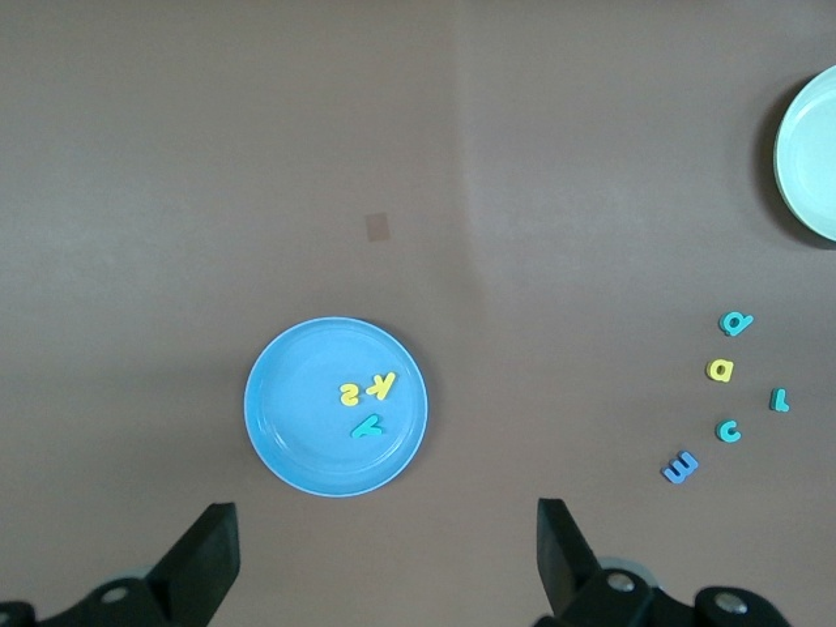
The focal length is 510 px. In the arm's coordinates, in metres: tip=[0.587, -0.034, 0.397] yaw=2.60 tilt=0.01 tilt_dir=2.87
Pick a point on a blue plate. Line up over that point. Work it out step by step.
Blue plate: pixel (301, 418)
Where the gripper would land: (410, 344)
Error right in the image ~ -0.123 m
Error up in the image ~ -0.080 m
Image right, in the arm's axes = (cos(yaw), sin(yaw)) = (cos(2.60), sin(2.60)) = (-0.857, 0.516)
Image up, in the arm's axes = (-sin(yaw), cos(yaw)) = (-0.516, -0.857)
Move = error right * image right + error up * image up = -0.123 * (-0.857, 0.516) + (-0.080) * (-0.516, -0.857) = (0.147, 0.005) m
Target = tip + move = (0.587, -0.034) + (0.147, 0.005) = (0.734, -0.029) m
Length of the move = sqrt(0.147**2 + 0.005**2) = 0.147 m
Already lined up (within 0.02 m)? 0.147 >= 0.02, so no
